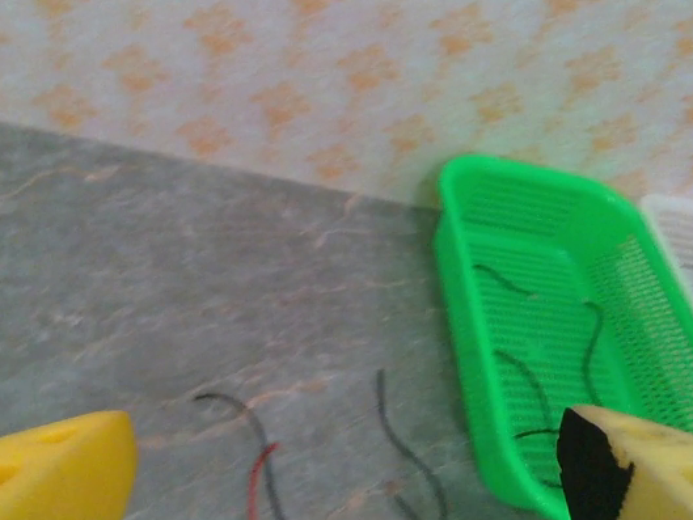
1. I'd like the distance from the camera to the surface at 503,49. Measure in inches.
19.0 in
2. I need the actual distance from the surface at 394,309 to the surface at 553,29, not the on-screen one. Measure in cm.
30.6 cm
